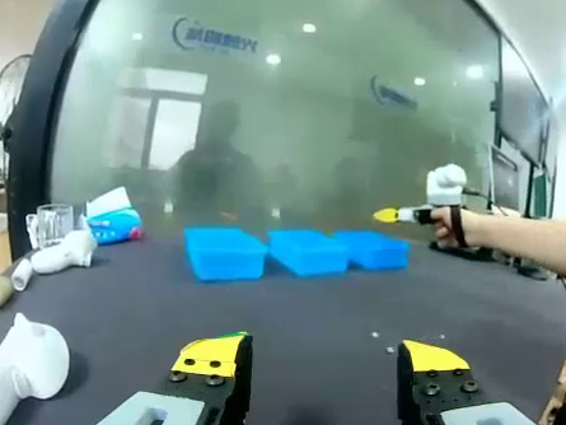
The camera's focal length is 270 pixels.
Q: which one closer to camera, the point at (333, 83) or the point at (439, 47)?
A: the point at (333, 83)
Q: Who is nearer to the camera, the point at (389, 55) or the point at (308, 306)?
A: the point at (308, 306)
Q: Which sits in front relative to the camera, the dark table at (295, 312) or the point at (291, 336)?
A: the point at (291, 336)
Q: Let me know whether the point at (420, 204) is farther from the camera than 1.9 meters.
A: nope
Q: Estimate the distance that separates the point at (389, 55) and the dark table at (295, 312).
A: 0.924 meters
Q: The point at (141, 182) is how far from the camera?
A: 0.600 meters
